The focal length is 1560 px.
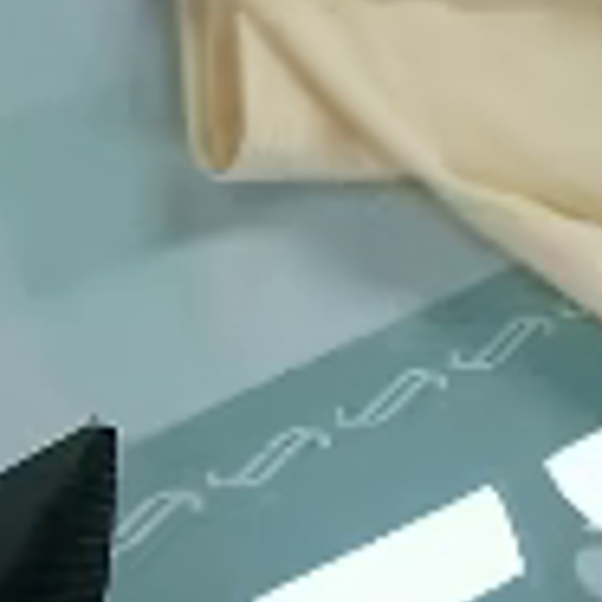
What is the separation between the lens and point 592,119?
0.37 m

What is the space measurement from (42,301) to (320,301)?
0.07 m

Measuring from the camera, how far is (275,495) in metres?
0.36

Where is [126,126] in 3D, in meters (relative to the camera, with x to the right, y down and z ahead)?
(-0.036, -0.036, 0.325)

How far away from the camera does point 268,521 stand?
0.36 meters

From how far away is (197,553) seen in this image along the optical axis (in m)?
0.35

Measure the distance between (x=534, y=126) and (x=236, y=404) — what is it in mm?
96

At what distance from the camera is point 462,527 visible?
390 millimetres

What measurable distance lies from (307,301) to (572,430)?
8.9cm

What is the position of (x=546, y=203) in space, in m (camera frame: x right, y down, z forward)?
(0.059, -0.023, 0.372)

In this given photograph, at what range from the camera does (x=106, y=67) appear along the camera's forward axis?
321mm

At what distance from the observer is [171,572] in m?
0.35

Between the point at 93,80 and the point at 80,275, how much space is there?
0.132 feet

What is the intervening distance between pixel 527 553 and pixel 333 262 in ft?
0.33

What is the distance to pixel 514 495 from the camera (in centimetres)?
39.6

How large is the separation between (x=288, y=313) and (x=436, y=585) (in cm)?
8.6

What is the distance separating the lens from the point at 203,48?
32.9cm

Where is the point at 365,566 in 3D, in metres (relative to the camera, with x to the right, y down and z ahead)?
(0.016, 0.064, 0.377)
